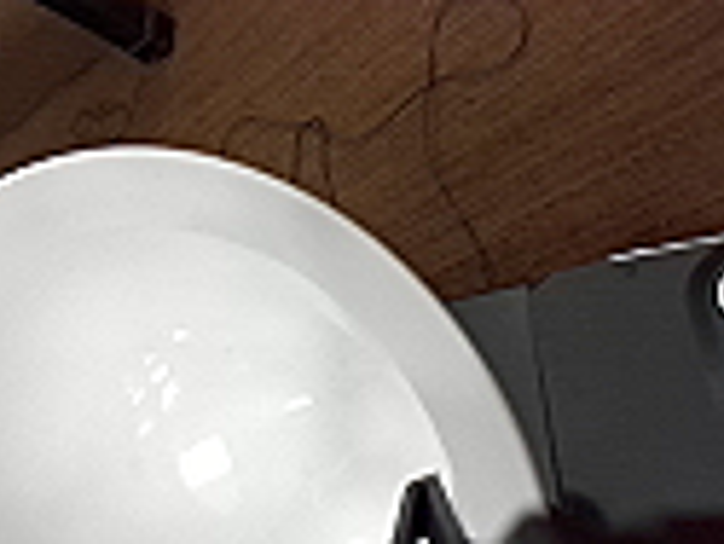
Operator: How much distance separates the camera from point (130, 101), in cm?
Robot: 132.6 cm
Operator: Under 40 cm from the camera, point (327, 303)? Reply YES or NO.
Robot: YES
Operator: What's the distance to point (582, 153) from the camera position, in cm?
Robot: 64.6 cm
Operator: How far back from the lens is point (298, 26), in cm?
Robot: 103.7 cm
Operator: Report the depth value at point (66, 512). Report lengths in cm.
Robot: 16.8 cm
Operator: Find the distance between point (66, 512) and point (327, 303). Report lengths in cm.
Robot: 10.5 cm
